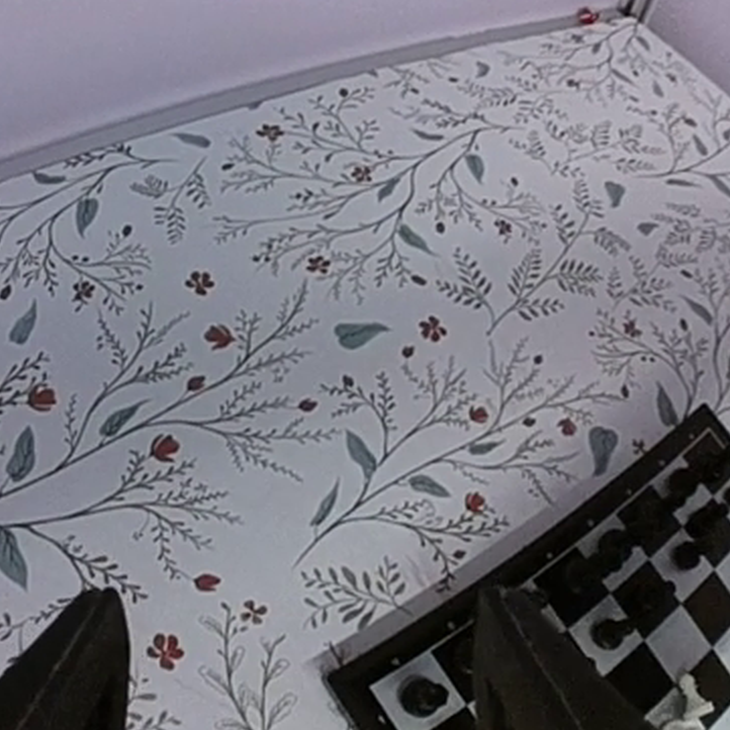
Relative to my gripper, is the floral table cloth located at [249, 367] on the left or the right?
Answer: My answer: left.
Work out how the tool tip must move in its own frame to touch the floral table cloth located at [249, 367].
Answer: Move the gripper 2.8 cm left, 12.1 cm down and 25.8 cm forward.
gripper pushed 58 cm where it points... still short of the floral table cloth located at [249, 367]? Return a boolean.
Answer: false
